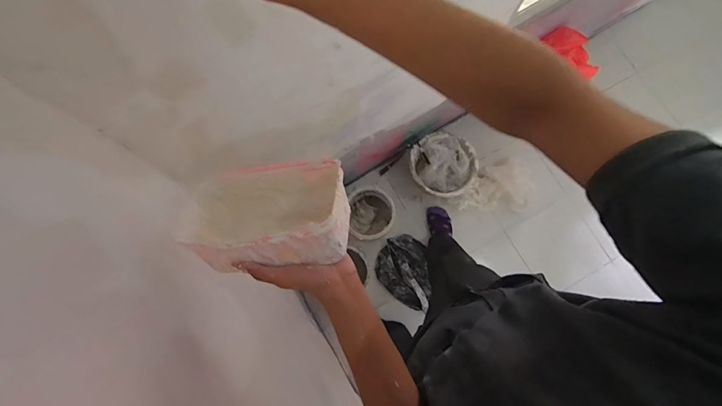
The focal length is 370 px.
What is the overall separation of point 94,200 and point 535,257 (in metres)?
1.517

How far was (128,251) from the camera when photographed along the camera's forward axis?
400 mm

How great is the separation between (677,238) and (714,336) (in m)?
0.057

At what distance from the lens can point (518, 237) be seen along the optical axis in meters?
1.527

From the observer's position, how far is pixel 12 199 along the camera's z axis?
0.941 feet

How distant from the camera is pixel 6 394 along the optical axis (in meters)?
0.219

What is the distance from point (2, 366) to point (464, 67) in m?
0.363

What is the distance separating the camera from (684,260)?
0.745 ft

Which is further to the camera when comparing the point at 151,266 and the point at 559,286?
the point at 559,286

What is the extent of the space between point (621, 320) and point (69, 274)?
42.4cm

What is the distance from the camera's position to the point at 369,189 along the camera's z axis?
1.395 m

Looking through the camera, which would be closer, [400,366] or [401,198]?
[400,366]

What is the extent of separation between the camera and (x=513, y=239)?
5.031 feet

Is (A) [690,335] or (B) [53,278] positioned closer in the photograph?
(A) [690,335]

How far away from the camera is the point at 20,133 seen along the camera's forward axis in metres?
0.325

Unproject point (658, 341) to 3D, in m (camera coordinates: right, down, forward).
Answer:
(0.181, 0.084, 0.226)

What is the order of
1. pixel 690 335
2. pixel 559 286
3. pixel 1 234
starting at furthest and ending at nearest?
1. pixel 559 286
2. pixel 1 234
3. pixel 690 335

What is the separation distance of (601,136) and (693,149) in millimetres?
54

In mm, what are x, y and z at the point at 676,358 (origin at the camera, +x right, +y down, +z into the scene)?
(180, 88, 212)

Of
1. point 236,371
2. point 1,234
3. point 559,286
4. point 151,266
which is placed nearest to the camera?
point 1,234

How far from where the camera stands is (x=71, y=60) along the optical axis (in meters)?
0.370

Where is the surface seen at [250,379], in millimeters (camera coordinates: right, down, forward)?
(-159, 253, 536)

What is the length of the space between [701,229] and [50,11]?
0.524 m
